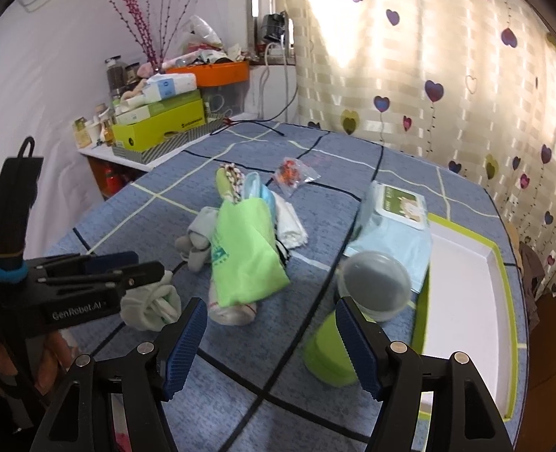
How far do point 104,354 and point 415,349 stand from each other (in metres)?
0.316

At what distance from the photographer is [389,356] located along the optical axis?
67 mm

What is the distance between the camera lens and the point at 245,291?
0.619ft

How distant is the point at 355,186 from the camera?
15.79 inches

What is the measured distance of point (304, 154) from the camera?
505mm

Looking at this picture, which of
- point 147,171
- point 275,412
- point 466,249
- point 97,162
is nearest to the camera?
point 275,412

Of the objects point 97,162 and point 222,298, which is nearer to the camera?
point 222,298

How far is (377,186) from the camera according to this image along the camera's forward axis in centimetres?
30.3

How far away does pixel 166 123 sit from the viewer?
0.568 m

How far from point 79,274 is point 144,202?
0.239 m

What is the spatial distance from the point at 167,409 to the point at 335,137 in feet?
2.117

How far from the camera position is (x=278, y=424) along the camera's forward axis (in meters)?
0.140

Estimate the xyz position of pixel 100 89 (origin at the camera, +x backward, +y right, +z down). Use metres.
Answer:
(-0.713, -0.816, -0.663)

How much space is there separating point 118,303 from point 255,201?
14.7cm

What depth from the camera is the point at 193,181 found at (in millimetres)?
415

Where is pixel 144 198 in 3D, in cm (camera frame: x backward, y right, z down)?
(-37.7, -24.5, -5.4)

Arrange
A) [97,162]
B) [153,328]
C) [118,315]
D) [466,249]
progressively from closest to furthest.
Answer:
[153,328] < [118,315] < [466,249] < [97,162]

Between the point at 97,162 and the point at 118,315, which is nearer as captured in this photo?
the point at 118,315

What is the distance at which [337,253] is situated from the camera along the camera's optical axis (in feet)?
0.934

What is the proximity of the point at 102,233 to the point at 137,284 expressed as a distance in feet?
0.801

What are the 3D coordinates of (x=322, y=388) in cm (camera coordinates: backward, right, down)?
(-16.6, 4.1, 14.2)

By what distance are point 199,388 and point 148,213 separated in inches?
11.41

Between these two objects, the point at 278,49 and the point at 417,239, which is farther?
the point at 278,49
